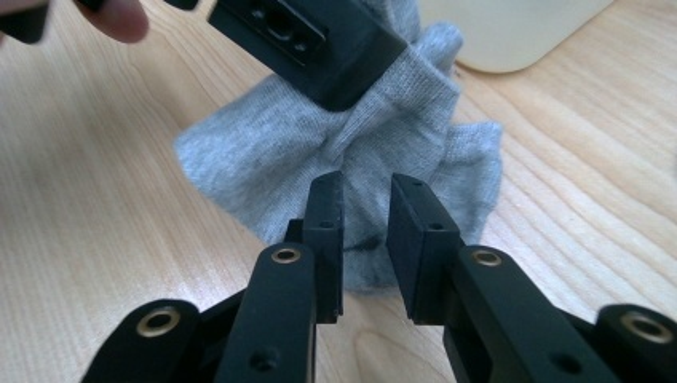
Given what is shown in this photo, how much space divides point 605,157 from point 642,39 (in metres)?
0.08

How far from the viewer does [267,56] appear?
0.08m

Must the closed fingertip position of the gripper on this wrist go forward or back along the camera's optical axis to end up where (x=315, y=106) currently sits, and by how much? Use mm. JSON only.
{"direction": "back", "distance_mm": 23}

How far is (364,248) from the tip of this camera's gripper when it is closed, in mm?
13

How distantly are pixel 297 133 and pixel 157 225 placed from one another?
0.255ft

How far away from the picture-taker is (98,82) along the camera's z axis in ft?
0.56

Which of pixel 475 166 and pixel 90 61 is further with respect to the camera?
pixel 90 61

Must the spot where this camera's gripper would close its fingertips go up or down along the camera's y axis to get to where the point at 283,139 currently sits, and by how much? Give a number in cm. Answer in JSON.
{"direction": "up", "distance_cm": 2.0}

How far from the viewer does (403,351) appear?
0.11m

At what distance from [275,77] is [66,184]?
0.373 feet

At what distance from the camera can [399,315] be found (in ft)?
0.37

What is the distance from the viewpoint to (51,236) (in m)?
0.13

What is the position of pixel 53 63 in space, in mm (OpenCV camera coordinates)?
(-148, -67, 179)

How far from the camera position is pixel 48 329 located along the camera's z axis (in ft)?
0.38

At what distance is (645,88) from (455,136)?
0.362 feet

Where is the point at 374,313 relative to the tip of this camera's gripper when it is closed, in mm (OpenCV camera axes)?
(3, 34, 2)

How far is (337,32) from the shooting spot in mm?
74

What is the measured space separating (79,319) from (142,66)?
12.2 cm

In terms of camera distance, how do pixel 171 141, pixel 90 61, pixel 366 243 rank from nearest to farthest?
pixel 366 243
pixel 171 141
pixel 90 61

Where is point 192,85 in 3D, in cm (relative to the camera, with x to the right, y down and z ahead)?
(-7.0, -5.1, 16.7)

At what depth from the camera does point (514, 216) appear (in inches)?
5.04

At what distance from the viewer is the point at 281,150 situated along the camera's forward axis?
0.306 ft

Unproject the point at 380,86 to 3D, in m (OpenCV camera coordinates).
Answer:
(0.009, -0.023, 0.076)

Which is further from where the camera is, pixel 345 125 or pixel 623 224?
pixel 623 224

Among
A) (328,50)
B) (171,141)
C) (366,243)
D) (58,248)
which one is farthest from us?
(171,141)

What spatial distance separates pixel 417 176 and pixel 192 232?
3.40 inches

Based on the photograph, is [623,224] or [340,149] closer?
[340,149]
